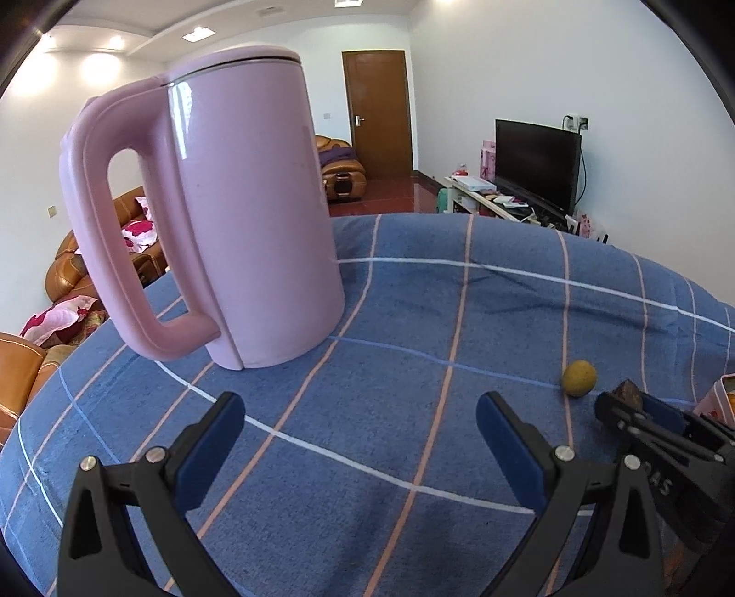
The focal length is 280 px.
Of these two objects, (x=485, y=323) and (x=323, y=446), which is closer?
(x=323, y=446)

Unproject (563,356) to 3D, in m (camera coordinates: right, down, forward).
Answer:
(0.155, 0.032, 0.171)

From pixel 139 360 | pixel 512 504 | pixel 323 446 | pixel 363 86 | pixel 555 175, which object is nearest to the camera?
pixel 512 504

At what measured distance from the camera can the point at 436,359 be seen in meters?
0.192

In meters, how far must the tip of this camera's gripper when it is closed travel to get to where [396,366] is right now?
0.065

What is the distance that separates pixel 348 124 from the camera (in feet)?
10.793

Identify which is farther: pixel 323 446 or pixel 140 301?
pixel 323 446

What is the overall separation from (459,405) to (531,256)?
14.0cm

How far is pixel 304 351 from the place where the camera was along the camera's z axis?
211 mm

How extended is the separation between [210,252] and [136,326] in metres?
0.060

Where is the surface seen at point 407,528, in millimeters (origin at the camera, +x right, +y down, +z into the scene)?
(23, 104, 106)

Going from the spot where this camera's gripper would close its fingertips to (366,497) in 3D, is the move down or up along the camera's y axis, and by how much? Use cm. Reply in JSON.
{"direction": "down", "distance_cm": 5.8}

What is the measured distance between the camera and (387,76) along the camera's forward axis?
2.876m

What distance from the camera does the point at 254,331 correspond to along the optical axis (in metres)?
0.184

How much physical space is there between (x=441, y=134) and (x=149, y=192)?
3.384m

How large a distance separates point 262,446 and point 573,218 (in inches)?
60.22

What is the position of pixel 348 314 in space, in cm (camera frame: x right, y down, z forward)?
(-1.0, 0.1, 24.3)

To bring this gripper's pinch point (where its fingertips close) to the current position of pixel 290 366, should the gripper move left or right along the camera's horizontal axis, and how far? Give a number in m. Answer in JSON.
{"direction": "left", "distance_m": 0.051}

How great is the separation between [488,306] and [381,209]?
274.9 centimetres

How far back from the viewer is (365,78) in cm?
288.4

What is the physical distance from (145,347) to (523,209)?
5.569 feet

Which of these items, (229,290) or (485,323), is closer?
(229,290)

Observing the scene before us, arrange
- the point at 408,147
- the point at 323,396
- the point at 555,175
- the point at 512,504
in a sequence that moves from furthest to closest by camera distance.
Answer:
the point at 408,147
the point at 555,175
the point at 323,396
the point at 512,504

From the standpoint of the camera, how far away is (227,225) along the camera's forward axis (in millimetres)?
139

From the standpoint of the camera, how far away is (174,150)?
0.341 feet

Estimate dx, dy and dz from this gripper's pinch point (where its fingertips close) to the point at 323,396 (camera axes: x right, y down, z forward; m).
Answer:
(-0.023, 0.018, 0.045)

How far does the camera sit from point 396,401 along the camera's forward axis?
0.168m
